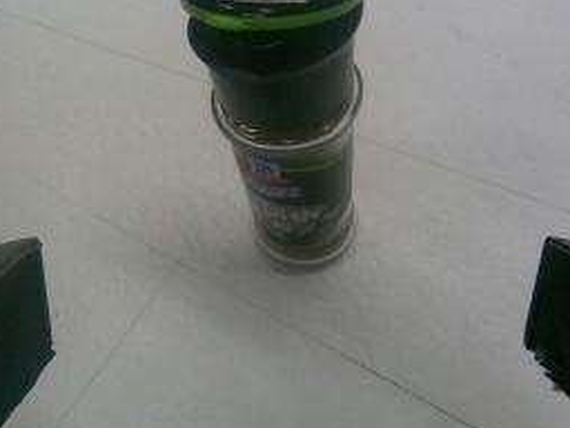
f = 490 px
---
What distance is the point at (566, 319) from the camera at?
3.4 inches
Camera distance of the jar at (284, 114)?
4.8 inches
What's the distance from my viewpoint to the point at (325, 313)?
7.2 inches
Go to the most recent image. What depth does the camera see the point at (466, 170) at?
8.4 inches
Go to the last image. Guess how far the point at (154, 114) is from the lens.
9.7 inches
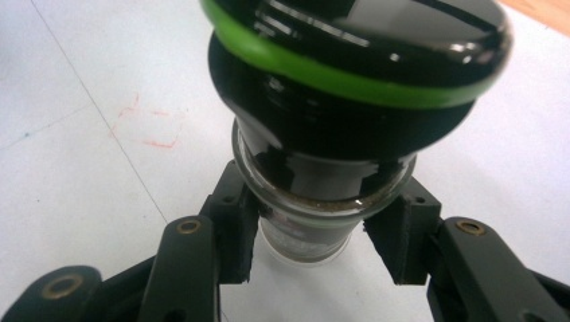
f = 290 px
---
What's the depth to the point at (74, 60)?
8.1 inches
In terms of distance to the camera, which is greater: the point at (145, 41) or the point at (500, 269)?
the point at (145, 41)
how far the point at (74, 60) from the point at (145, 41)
2.0 inches
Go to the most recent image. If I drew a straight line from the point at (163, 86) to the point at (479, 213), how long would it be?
7.9 inches
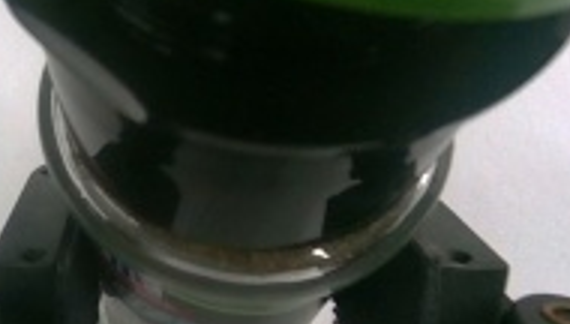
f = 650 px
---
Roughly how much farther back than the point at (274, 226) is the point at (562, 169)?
4.3 inches
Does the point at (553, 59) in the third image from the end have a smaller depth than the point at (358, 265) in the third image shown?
no
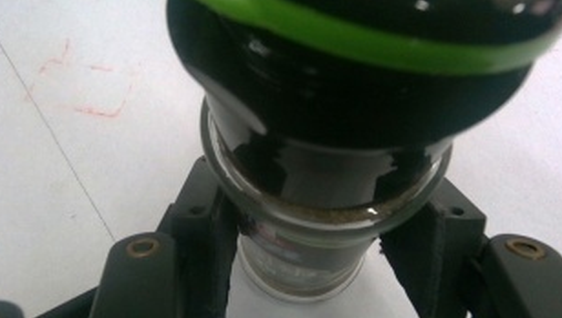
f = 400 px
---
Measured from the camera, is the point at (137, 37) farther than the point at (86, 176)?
yes
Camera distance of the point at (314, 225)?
2.5 inches
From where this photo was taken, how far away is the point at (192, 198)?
3.0 inches
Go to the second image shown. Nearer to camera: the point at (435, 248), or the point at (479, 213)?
the point at (435, 248)
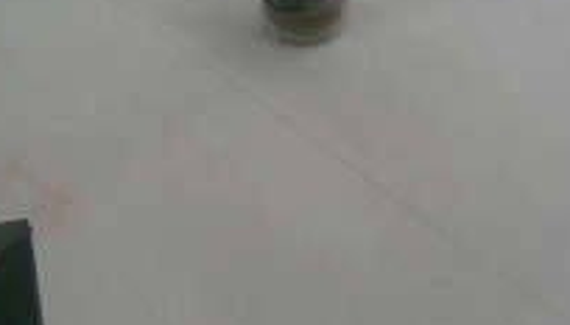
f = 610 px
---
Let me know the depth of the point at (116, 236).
9.1 inches
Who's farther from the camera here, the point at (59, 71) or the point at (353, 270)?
the point at (59, 71)
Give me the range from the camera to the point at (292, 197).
9.2 inches
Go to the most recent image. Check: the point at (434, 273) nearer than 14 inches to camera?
yes
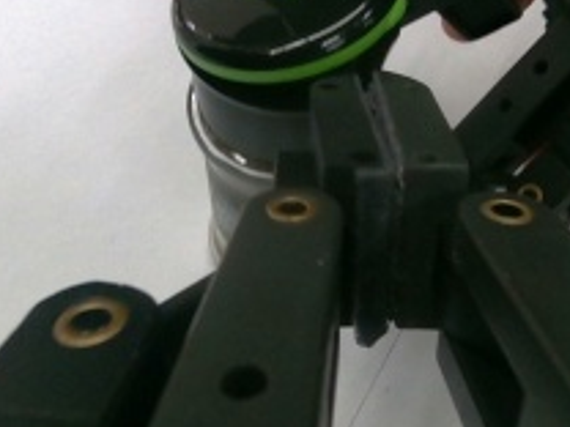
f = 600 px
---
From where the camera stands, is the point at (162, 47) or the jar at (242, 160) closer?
the jar at (242, 160)
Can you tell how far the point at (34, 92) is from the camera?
8.9 inches
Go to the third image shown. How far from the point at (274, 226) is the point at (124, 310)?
1.3 inches
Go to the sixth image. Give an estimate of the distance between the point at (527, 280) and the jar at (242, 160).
2.9 inches
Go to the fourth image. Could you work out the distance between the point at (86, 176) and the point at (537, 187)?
6.6 inches
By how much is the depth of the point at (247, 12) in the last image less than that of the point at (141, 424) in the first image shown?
2.6 inches
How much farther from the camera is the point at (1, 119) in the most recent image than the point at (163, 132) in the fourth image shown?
2.5 inches
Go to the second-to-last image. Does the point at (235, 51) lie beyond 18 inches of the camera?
no
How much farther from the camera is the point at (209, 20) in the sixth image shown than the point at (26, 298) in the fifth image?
0.9 inches
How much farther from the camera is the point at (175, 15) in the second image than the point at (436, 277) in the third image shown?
6.0 inches
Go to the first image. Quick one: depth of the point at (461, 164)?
8.5 inches
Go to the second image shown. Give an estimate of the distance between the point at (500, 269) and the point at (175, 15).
10.0 inches
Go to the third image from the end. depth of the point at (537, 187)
5.8 inches
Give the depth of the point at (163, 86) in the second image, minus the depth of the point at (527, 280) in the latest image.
5.2 inches
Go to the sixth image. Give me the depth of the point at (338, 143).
3.1 inches
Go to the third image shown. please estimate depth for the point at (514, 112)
6.8 inches
